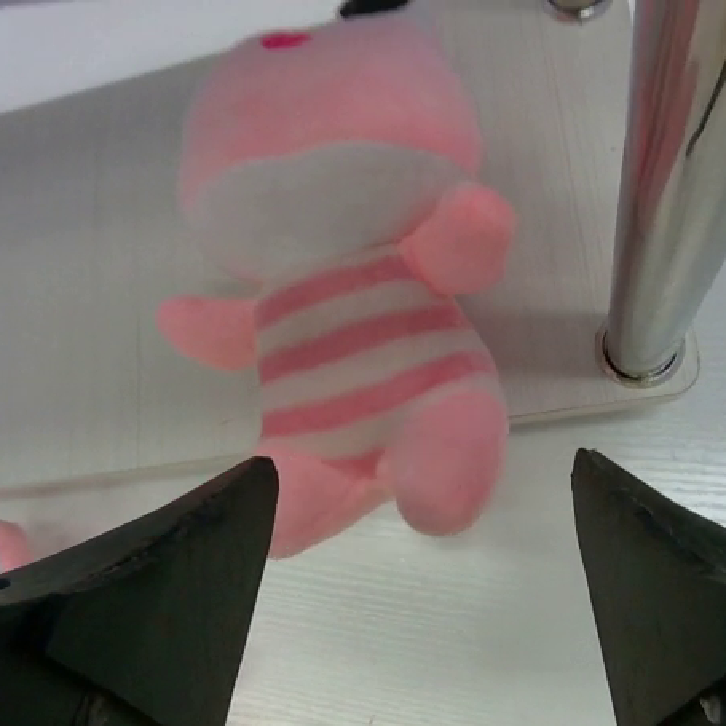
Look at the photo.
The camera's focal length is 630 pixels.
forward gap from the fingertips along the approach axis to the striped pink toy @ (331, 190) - 3 inches
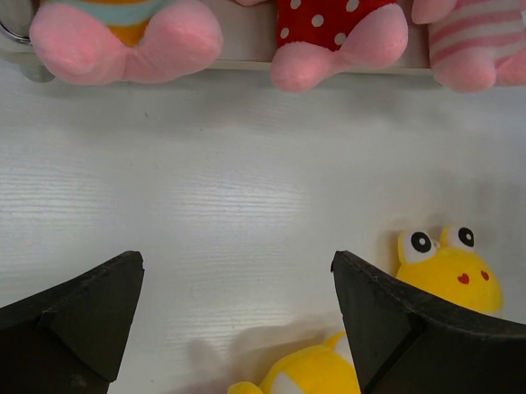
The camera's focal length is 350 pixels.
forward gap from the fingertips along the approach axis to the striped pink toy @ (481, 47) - 9 inches
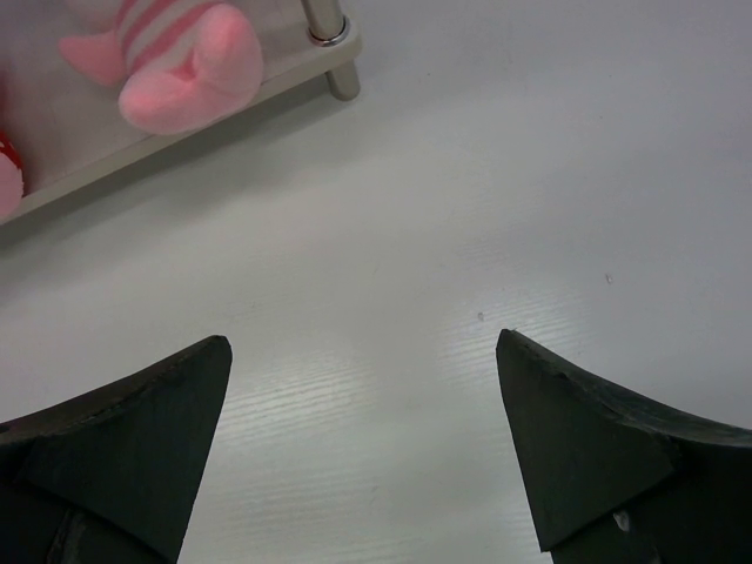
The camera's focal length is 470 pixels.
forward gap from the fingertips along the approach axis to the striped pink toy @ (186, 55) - 7 inches
